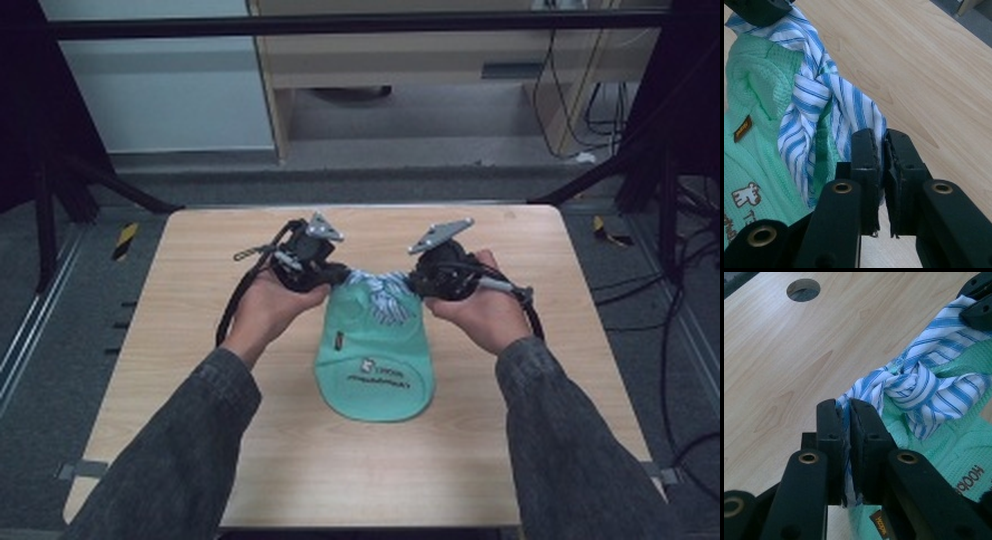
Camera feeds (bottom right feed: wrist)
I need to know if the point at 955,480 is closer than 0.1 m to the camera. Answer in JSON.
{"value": false}
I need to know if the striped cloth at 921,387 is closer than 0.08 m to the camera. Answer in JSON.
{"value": false}
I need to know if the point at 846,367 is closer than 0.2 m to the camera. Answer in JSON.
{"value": false}
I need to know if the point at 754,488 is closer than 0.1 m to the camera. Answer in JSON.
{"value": false}
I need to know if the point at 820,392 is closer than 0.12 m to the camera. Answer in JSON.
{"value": false}
